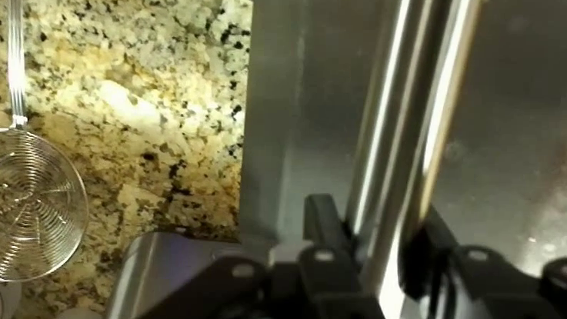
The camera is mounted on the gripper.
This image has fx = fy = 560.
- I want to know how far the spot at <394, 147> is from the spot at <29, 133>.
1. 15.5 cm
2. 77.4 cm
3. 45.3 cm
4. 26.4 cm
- 3
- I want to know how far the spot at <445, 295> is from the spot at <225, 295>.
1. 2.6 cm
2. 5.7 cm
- 2
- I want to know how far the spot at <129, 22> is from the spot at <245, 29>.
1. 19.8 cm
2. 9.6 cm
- 2
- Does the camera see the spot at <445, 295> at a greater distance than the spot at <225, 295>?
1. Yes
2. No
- 1
